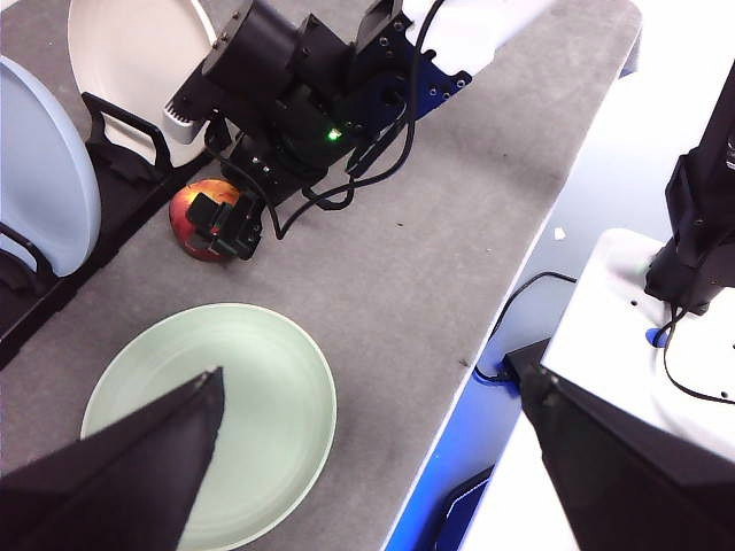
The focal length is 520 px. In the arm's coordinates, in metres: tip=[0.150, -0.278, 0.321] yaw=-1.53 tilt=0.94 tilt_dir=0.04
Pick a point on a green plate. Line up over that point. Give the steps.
Green plate: at (267, 419)
Where the gripper would land: (382, 542)
Error right in the picture ~ -0.094 m
Error up in the picture ~ 0.091 m
Picture right, in the arm's axes = (cos(yaw), sin(yaw)) = (cos(-1.53), sin(-1.53)) = (0.041, -0.999)
Picture up, in the arm's axes = (-sin(yaw), cos(yaw)) = (0.999, 0.041)
Move = error right * picture right + error up * picture up = -0.094 * (0.041, -0.999) + 0.091 * (0.999, 0.041) = (0.087, 0.098) m
Target = tip + move = (0.150, -0.278) + (0.087, 0.098) = (0.237, -0.180) m
Length of the move = sqrt(0.087**2 + 0.098**2) = 0.131 m
Lined up already (within 0.02 m)? 0.131 >= 0.02, so no
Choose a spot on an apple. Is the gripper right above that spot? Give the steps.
Apple: at (183, 204)
Where the gripper would land: (382, 542)
Error right in the picture ~ -0.176 m
Error up in the picture ~ 0.266 m
Picture right, in the arm's axes = (cos(yaw), sin(yaw)) = (cos(-1.53), sin(-1.53)) = (0.041, -0.999)
Picture up, in the arm's axes = (-sin(yaw), cos(yaw)) = (0.999, 0.041)
Move = error right * picture right + error up * picture up = -0.176 * (0.041, -0.999) + 0.266 * (0.999, 0.041) = (0.259, 0.187) m
Target = tip + move = (0.150, -0.278) + (0.259, 0.187) = (0.409, -0.091) m
Length of the move = sqrt(0.259**2 + 0.187**2) = 0.319 m
Lined up (within 0.02 m)? 0.319 >= 0.02, so no
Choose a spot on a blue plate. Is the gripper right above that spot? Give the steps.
Blue plate: at (40, 161)
Where the gripper would land: (382, 542)
Error right in the picture ~ -0.291 m
Error up in the picture ~ 0.285 m
Picture right, in the arm's axes = (cos(yaw), sin(yaw)) = (cos(-1.53), sin(-1.53)) = (0.041, -0.999)
Picture up, in the arm's axes = (-sin(yaw), cos(yaw)) = (0.999, 0.041)
Move = error right * picture right + error up * picture up = -0.291 * (0.041, -0.999) + 0.285 * (0.999, 0.041) = (0.273, 0.302) m
Target = tip + move = (0.150, -0.278) + (0.273, 0.302) = (0.423, 0.024) m
Length of the move = sqrt(0.273**2 + 0.302**2) = 0.407 m
Lined up (within 0.02 m)? 0.407 >= 0.02, so no
